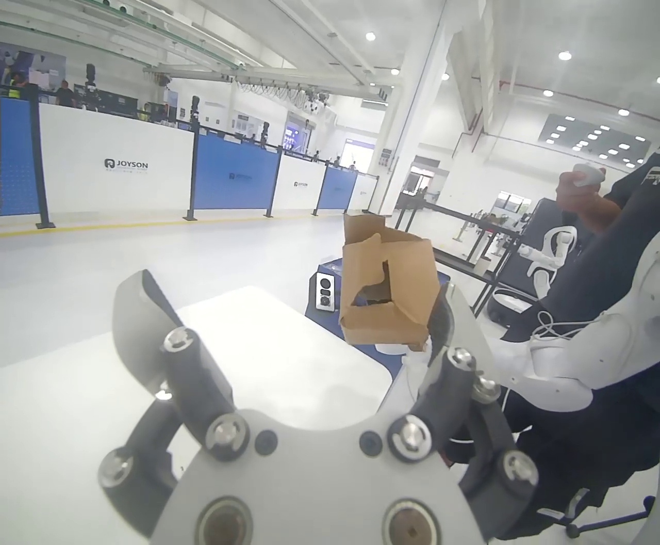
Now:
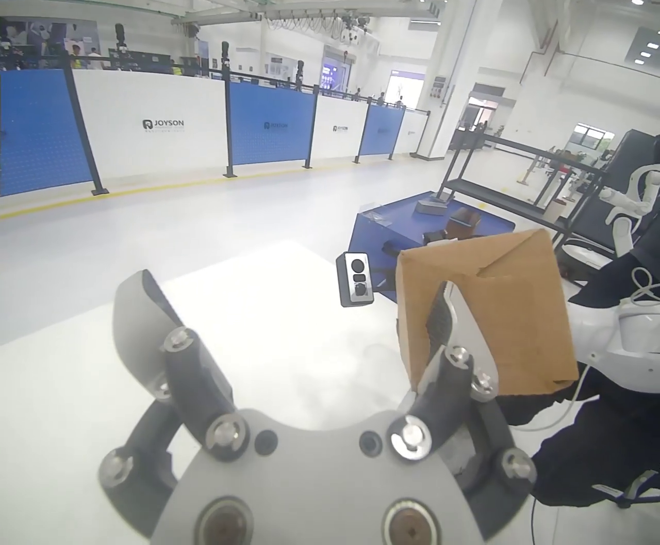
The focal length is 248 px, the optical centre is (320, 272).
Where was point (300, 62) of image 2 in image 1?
[266, 123]
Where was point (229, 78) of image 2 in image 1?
[198, 130]
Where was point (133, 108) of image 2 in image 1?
[97, 146]
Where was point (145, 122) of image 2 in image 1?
[107, 161]
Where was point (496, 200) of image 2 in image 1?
[435, 255]
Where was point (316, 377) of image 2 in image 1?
[282, 420]
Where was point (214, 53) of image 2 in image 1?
[183, 103]
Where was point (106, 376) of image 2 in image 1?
[63, 425]
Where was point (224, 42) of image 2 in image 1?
[194, 96]
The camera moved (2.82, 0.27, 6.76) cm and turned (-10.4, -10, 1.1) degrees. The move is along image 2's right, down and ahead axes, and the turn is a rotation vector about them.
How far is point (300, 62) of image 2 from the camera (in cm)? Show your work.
Same point in image 1: (266, 123)
Lens distortion: too large to triangulate
Depth by eye ≈ 513.2 cm
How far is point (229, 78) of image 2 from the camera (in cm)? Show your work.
Same point in image 1: (198, 130)
Lens distortion: too large to triangulate
Depth by eye ≈ 280.4 cm
